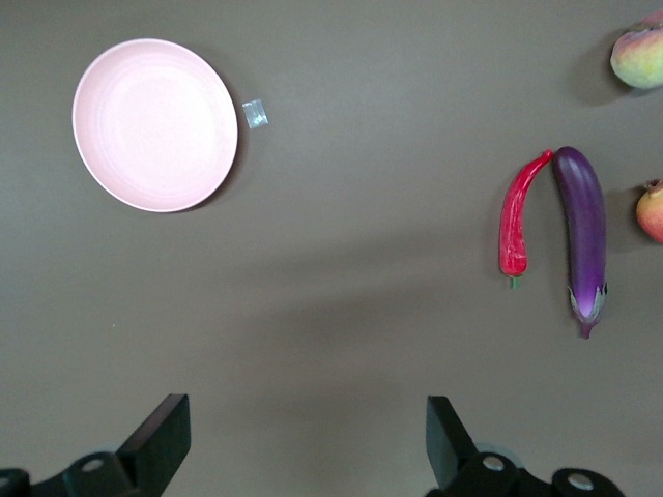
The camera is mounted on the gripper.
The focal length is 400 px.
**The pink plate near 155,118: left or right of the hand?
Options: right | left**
left

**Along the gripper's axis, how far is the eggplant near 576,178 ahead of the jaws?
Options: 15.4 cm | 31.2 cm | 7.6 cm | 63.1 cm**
31.2 cm

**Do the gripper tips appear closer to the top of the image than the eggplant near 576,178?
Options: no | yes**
no

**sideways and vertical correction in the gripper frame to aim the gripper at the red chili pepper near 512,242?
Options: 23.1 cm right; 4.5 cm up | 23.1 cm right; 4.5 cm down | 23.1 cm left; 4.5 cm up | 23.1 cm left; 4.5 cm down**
23.1 cm right; 4.5 cm up

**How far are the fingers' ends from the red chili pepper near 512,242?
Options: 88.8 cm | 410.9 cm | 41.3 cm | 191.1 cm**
41.3 cm

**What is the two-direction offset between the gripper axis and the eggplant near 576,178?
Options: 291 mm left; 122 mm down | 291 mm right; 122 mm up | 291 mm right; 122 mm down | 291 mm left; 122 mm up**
291 mm right; 122 mm up

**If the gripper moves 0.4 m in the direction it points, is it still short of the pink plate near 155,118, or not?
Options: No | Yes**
No

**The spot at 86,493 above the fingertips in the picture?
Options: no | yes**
no

